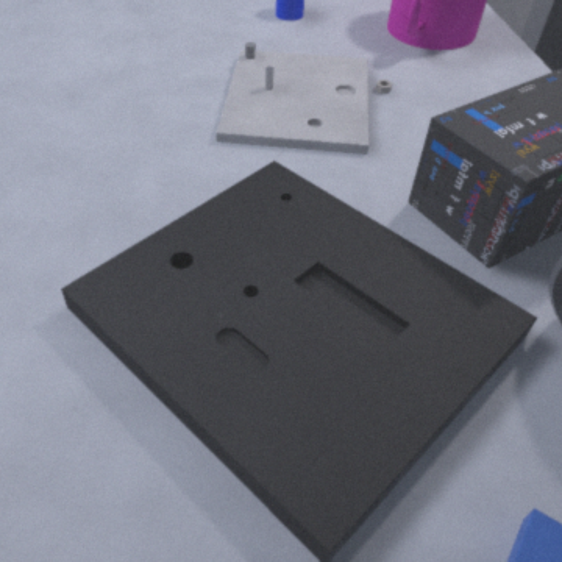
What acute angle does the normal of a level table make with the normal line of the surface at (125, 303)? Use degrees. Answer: 0
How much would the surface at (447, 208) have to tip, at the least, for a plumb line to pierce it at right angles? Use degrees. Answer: 90
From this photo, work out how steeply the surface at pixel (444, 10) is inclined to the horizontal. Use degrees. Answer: 90
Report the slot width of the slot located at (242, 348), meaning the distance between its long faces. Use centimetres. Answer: 1.4
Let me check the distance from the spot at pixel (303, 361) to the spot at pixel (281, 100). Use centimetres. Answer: 27.2
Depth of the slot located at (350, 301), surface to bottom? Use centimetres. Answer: 0.6
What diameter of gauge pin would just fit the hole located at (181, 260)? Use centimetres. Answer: 1.5
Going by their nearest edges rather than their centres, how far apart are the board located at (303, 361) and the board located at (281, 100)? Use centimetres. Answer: 4.1
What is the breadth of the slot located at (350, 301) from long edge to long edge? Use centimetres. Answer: 2.3
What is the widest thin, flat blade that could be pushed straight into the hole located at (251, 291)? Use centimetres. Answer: 0.9
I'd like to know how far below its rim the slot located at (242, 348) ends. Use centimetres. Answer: 0.3
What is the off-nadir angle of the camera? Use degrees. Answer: 43
